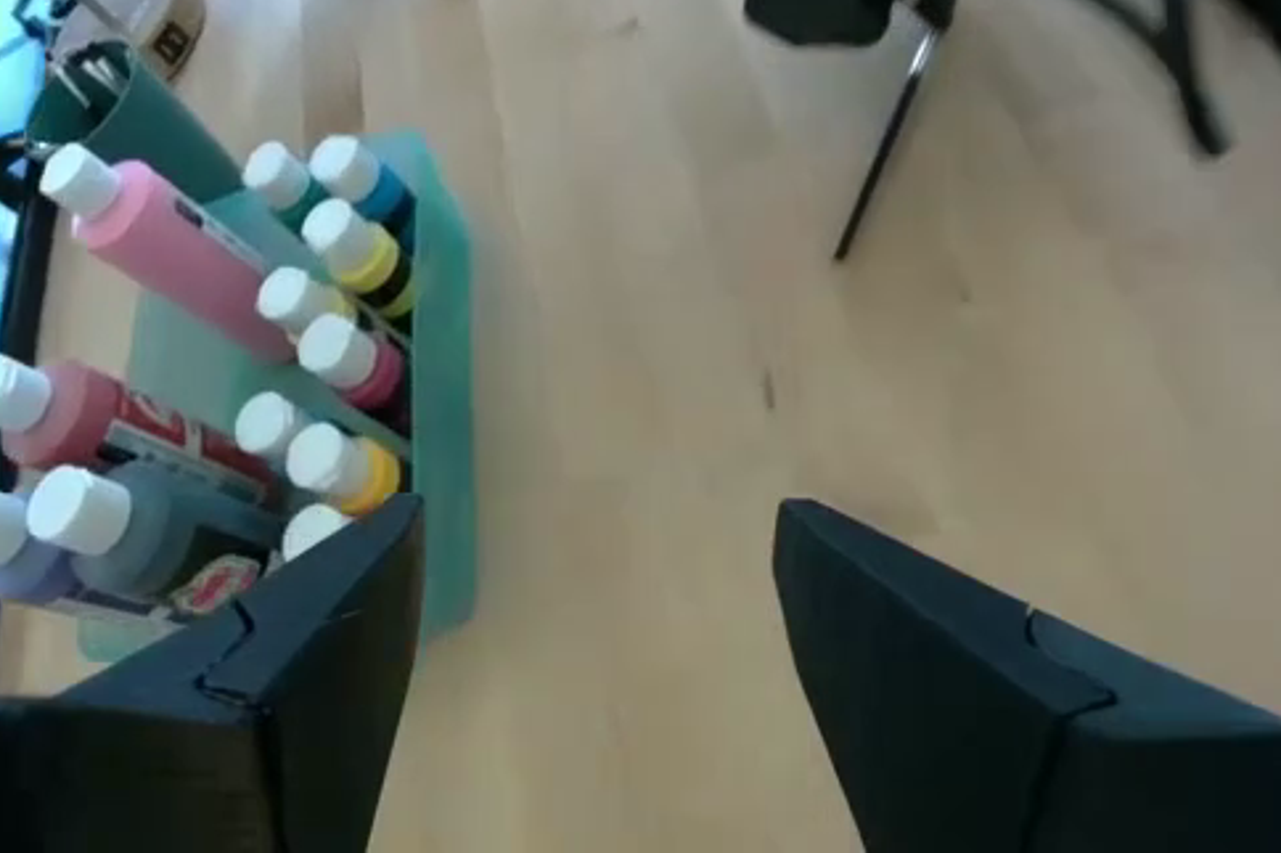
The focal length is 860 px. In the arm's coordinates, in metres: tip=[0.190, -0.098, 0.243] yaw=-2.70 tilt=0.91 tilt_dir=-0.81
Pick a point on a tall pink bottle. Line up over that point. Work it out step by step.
Tall pink bottle: at (149, 231)
Spot straight below the gripper: (802, 741)
Gap right in the picture ≈ -0.251 m
Gap up in the picture ≈ 0.220 m
Picture right, in the arm's axes = (cos(yaw), sin(yaw)) = (cos(-2.70), sin(-2.70)) = (-0.904, -0.427)
Picture up, in the arm's axes = (-sin(yaw), cos(yaw)) = (0.427, -0.904)
Move = gap right × picture right + gap up × picture up = -0.251 × (-0.904, -0.427) + 0.220 × (0.427, -0.904) = (0.321, -0.092) m
New position = tip + move = (0.190, -0.098) + (0.321, -0.092) = (0.511, -0.190) m
Distance to move = √(0.321² + (-0.092)²) = 0.334 m
Lined up already (within 0.02 m)? 0.334 ≥ 0.02, so no
